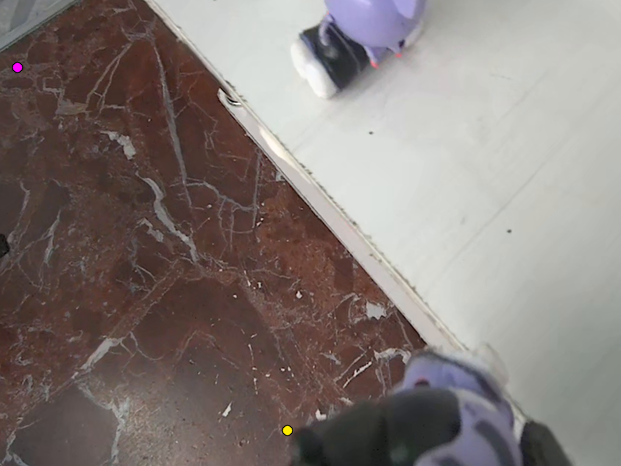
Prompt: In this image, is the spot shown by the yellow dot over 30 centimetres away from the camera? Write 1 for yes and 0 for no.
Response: 1

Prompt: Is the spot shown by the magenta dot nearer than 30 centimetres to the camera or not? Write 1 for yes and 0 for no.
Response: 0

